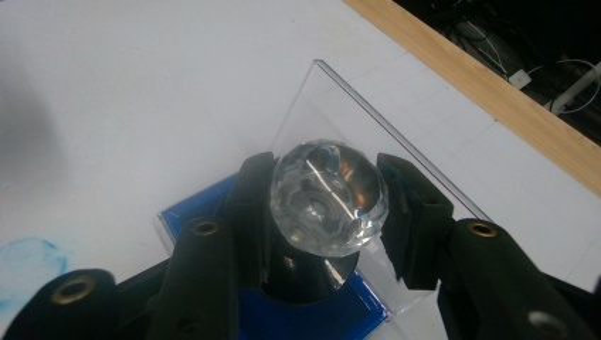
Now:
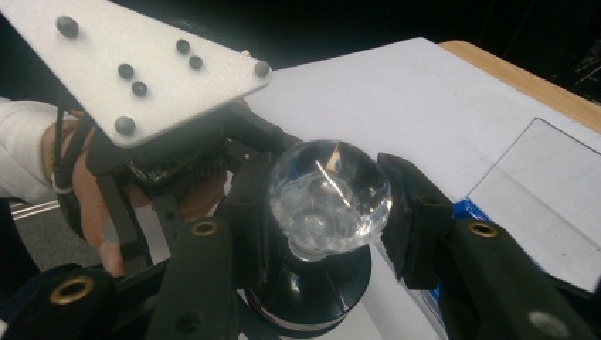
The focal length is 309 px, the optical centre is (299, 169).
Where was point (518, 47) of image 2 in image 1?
out of view
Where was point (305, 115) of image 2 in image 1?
[94, 56]
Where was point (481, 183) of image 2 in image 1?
[298, 133]
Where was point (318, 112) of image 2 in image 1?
[113, 51]
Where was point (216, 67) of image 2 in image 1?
out of view
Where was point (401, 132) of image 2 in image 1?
[219, 74]
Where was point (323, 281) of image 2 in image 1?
moved
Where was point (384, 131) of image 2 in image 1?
[198, 73]
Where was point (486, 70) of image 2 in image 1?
out of view
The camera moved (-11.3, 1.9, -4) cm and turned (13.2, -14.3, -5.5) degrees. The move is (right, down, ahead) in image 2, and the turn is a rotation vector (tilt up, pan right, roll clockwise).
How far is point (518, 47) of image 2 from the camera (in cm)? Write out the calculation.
In image 1: out of view, so can't triangulate
Estimated depth: about 125.2 cm
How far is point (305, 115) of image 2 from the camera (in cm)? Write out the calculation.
In image 1: (94, 56)
Lens distortion: small
Without the rotation = (94, 56) rotated by (-13.2, 14.3, 5.5) degrees = (205, 127)
Parallax in x = 205 - 305 = -100 px
Pixels from centre = 205 - 299 = -94 px
Depth = (focal length * move right - pixels from centre * move ahead) / parallax = (309 * (-11.3) - (-94) * (-4)) / (-100) = (-3491.7 - 376) / (-100) = -3867.7 / (-100) = 38.7 cm
